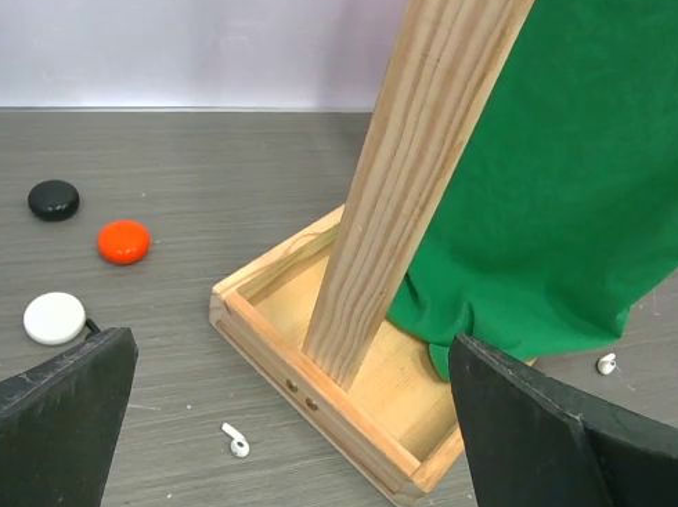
- Should the end effector go left or right so it's aligned with the white earbud at (237, 446)? Return JSON.
- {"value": "left"}
